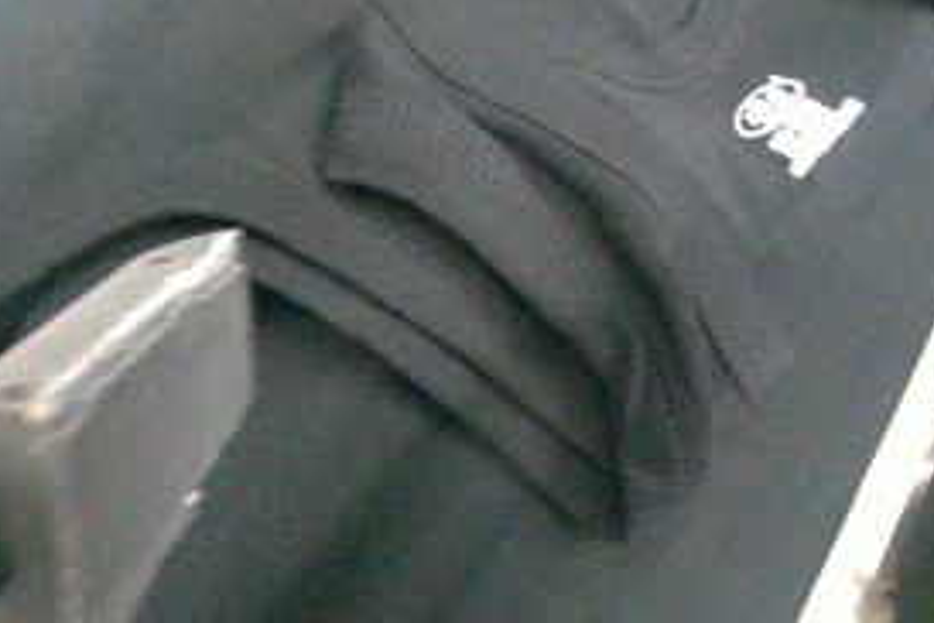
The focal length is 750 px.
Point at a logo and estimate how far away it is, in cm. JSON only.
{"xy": [798, 118], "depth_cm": 19.9}
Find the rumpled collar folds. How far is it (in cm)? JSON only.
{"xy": [528, 299], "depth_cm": 14.6}
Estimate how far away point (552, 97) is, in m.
0.160
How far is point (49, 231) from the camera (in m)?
0.136
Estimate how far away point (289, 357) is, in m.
0.141
